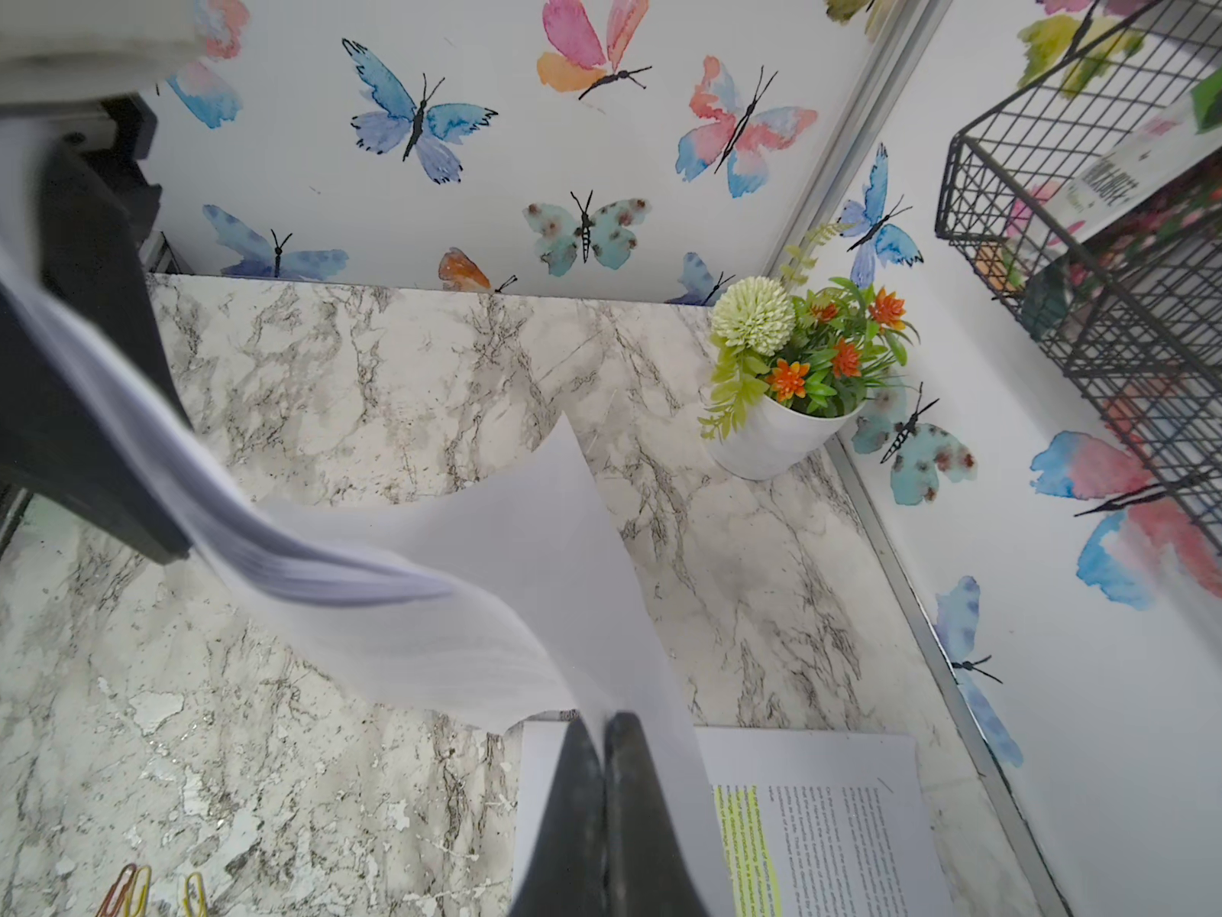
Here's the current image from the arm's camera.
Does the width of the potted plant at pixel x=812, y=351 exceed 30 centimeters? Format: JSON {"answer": false}
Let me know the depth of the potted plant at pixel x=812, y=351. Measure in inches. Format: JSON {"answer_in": 16}
